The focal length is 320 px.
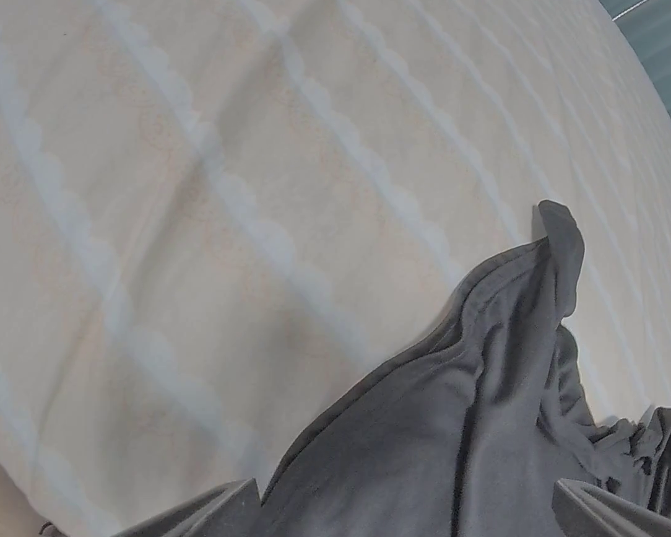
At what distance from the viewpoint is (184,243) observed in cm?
14.6

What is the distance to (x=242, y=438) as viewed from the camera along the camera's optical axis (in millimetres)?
132

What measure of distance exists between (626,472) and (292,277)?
0.360 meters

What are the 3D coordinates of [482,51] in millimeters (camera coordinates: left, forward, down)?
(-128, 266, -216)

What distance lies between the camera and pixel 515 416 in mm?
167

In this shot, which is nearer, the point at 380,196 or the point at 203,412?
the point at 203,412

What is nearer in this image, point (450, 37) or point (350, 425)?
point (350, 425)

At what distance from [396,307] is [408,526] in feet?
0.412

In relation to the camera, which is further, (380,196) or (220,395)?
(380,196)

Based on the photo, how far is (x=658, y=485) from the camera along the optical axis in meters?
0.213

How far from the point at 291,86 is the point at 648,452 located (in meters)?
0.456

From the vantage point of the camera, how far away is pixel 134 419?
0.395 ft

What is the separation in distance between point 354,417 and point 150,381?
0.310ft

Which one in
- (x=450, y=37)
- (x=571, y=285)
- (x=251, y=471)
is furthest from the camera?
(x=450, y=37)

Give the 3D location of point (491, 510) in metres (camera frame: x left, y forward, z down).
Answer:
(-0.098, 0.155, 0.158)

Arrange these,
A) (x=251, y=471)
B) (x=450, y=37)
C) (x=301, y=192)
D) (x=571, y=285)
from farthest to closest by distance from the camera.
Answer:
1. (x=450, y=37)
2. (x=571, y=285)
3. (x=301, y=192)
4. (x=251, y=471)

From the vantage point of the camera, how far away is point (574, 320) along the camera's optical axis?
0.743 feet

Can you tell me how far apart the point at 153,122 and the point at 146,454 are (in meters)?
0.154

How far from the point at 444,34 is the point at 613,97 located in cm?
39.8

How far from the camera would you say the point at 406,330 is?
0.172m

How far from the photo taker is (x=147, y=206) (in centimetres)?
14.3

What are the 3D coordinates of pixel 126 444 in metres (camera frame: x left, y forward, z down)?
(0.094, 0.116, 0.070)

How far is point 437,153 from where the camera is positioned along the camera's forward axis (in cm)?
21.1
